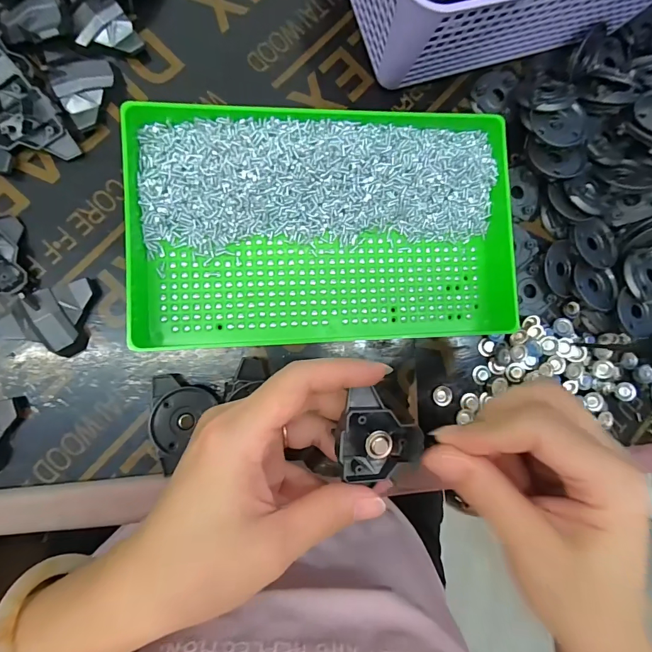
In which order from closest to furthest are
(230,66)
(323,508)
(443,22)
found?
(323,508)
(443,22)
(230,66)

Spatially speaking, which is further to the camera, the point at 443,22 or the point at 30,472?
the point at 30,472

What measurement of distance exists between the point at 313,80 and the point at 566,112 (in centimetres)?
18.8

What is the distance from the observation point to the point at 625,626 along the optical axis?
0.16m

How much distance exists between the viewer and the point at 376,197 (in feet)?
0.84

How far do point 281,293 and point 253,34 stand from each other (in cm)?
19.1

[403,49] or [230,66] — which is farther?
[230,66]

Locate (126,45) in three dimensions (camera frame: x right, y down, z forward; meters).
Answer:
(-0.136, -0.191, 0.263)

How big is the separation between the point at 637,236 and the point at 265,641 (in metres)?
0.37

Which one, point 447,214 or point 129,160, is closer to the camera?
point 129,160

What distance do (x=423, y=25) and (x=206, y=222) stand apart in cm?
17.4

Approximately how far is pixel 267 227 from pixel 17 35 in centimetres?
19.5

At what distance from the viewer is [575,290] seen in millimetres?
291

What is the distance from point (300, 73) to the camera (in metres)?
0.28

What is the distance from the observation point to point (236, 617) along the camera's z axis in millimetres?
224

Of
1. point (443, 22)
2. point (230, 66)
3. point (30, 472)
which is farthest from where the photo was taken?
point (230, 66)

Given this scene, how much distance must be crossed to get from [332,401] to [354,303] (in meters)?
0.09

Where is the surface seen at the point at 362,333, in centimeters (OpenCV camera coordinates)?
(2.5, 0.5, 26.9)

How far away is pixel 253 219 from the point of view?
253 mm

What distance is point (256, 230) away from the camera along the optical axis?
0.844 feet

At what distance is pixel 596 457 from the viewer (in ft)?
0.53

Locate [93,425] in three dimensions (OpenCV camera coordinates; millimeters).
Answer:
(-154, 65, 255)

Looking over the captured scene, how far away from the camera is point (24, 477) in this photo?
0.811ft
